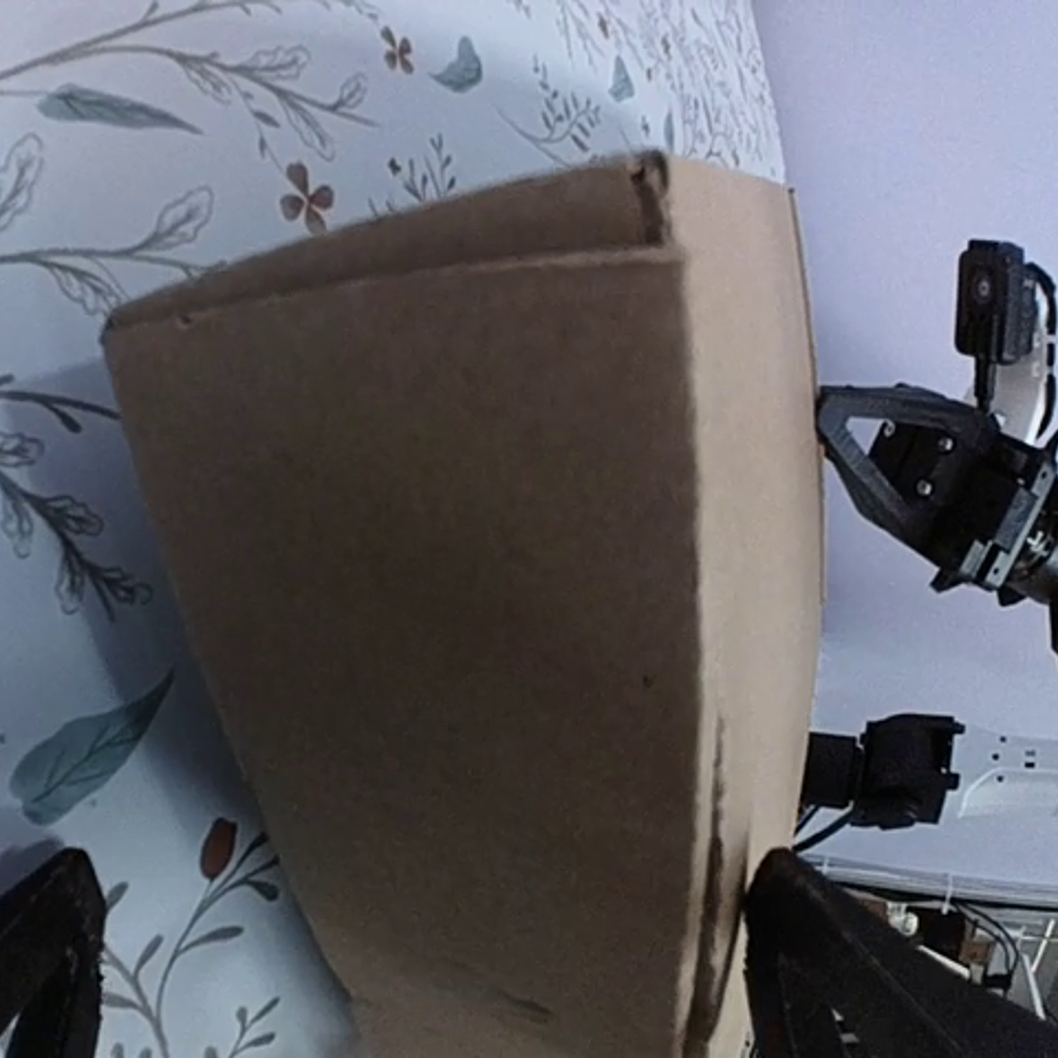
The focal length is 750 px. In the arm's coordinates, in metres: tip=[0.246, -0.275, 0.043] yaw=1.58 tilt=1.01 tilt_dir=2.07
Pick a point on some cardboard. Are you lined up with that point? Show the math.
Cardboard: pixel (477, 450)
Going straight down, the gripper lands at: (425, 906)
Error right in the picture ~ -0.023 m (as if seen from straight overhead; perspective puts the point's pixel right of the landing spot)
Error up in the picture ~ 0.058 m
Picture right, in the arm's axes = (cos(yaw), sin(yaw)) = (cos(1.58), sin(1.58)) = (-0.009, 1.000)
Picture up, in the arm's axes = (-sin(yaw), cos(yaw)) = (-1.000, -0.009)
Move = error right * picture right + error up * picture up = -0.023 * (-0.009, 1.000) + 0.058 * (-1.000, -0.009) = (-0.058, -0.024) m
Target = tip + move = (0.246, -0.275) + (-0.058, -0.024) = (0.188, -0.299) m
Distance to move = sqrt((-0.058)**2 + (-0.024)**2) = 0.063 m
Lined up (within 0.02 m)? 0.063 >= 0.02, so no
